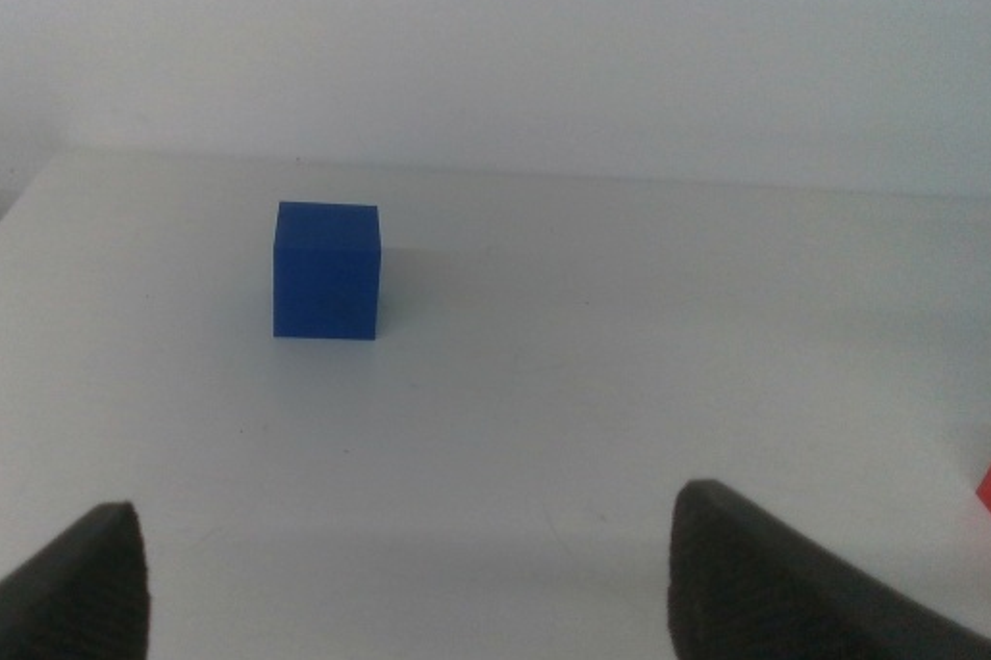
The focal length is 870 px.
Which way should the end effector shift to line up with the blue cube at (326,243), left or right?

left

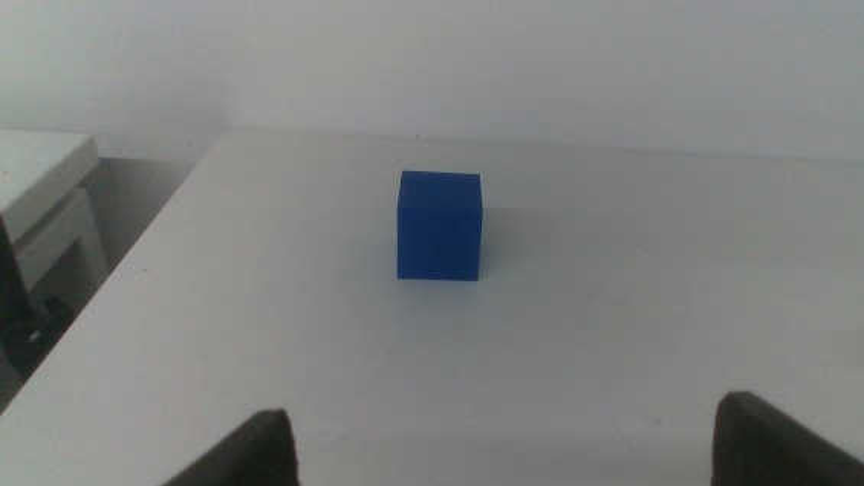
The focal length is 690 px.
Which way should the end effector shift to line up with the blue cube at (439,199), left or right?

left

